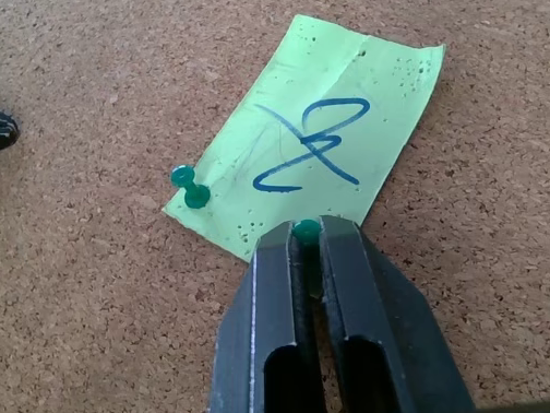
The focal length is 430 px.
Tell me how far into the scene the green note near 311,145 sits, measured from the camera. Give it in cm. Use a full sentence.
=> The z-distance from the camera to the green note near 311,145 is 13.5 centimeters.
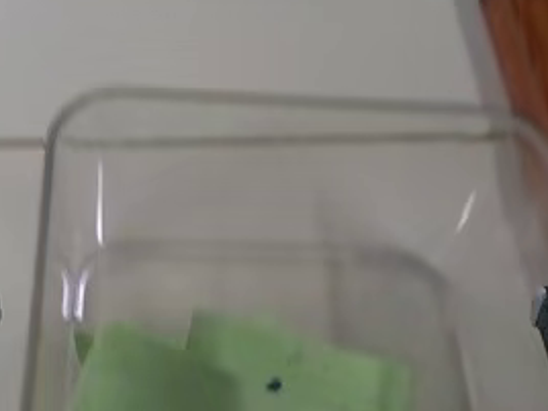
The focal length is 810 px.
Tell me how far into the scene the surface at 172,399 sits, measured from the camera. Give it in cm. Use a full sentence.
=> The z-distance from the camera to the surface at 172,399 is 15.5 centimeters.
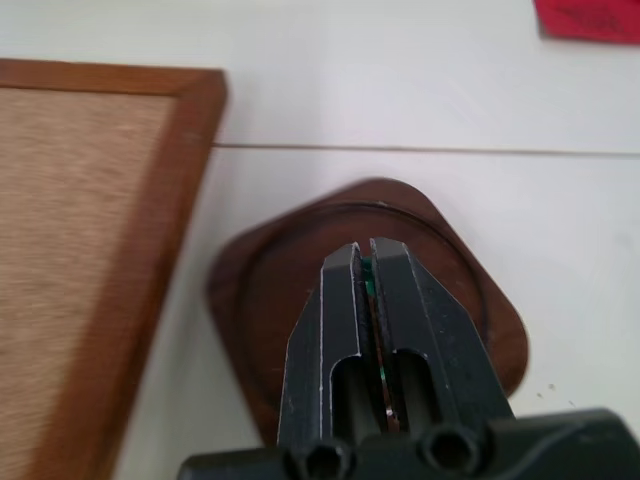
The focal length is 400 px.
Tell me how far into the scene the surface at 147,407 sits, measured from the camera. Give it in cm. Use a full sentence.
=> The z-distance from the camera to the surface at 147,407 is 12.2 centimeters.
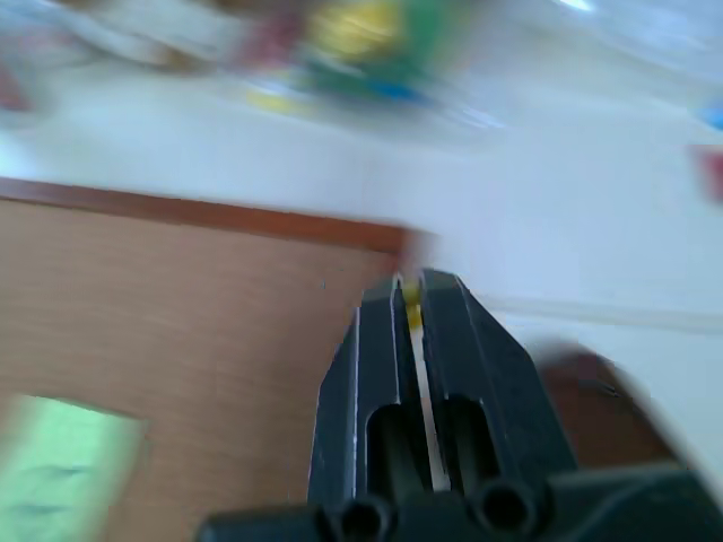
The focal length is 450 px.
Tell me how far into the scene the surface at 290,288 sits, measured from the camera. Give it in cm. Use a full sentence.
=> The z-distance from the camera to the surface at 290,288 is 23.0 centimeters.
